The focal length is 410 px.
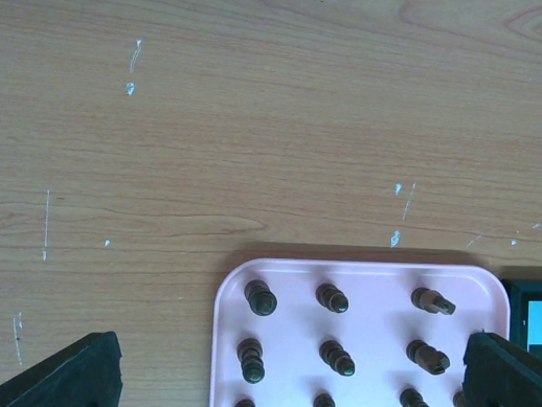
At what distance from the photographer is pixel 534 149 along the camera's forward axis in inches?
12.69

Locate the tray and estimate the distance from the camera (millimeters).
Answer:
[367,281], 299 millimeters

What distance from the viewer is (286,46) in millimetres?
304

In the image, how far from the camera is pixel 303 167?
0.986ft

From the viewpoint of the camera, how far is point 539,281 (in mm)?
302

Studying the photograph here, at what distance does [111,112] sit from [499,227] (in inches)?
11.99

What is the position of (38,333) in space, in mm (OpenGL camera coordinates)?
(-154, -86, -274)

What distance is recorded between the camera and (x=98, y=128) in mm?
286

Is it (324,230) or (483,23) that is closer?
(324,230)

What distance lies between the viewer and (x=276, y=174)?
298 millimetres

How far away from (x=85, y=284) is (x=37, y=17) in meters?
0.184

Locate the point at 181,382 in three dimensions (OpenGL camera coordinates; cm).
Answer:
(-6.2, -12.4, -28.3)

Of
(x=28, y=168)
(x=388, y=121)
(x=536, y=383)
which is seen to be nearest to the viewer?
(x=536, y=383)

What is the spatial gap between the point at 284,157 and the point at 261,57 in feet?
0.248

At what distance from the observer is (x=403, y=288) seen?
0.989 feet

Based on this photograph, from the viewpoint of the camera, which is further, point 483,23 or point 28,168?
point 483,23

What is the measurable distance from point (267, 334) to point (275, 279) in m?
0.039

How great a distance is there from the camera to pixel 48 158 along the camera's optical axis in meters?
0.281
